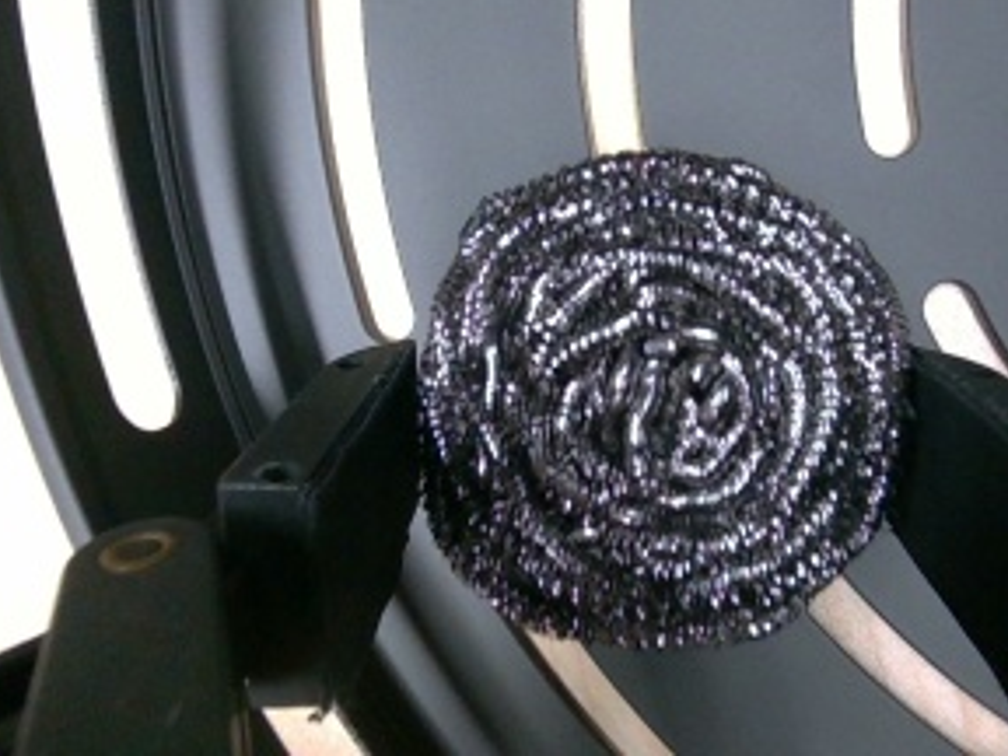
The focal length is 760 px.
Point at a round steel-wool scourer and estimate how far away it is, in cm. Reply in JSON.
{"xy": [663, 365], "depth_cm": 7.3}
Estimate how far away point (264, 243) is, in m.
0.120
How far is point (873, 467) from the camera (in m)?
0.077
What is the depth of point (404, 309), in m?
0.121
